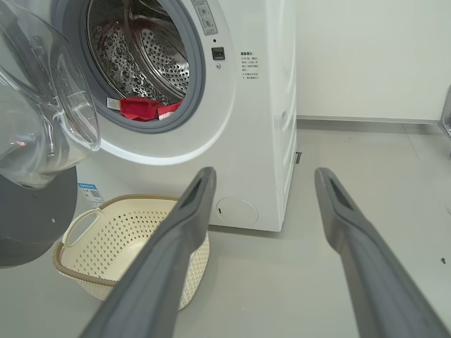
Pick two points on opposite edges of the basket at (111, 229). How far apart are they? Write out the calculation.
Physical size ≈ 23.9 cm
Opposite edges: (74, 280), (136, 195)
Size in the image = √((136 - 74)² + (280 - 195)²) = 105 px
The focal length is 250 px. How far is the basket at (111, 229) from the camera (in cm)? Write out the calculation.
Distance = focal length · physical size / size in the image = 250 · 23.9 / 105 = 56.9 cm
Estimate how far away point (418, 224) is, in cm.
66.5
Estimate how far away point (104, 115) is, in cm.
59.1
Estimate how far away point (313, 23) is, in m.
0.94
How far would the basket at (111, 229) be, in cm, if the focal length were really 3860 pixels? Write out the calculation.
Distance = focal length · physical size / size in the image = 3860 · 23.9 / 105 = 878.6 cm
